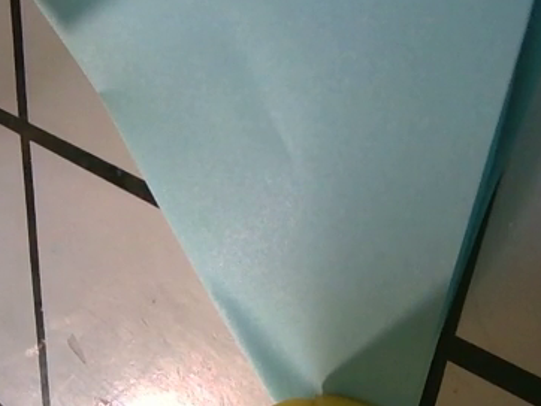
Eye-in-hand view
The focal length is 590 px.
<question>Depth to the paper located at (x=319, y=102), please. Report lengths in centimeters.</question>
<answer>about 7.4 centimeters</answer>
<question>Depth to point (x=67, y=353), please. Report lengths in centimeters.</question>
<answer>about 14.7 centimeters</answer>
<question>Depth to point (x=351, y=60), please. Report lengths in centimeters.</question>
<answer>about 7.0 centimeters</answer>
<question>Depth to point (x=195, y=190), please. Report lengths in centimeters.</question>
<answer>about 9.4 centimeters</answer>
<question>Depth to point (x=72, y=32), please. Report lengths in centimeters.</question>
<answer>about 10.4 centimeters</answer>
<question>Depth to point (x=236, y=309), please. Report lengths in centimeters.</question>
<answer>about 9.7 centimeters</answer>
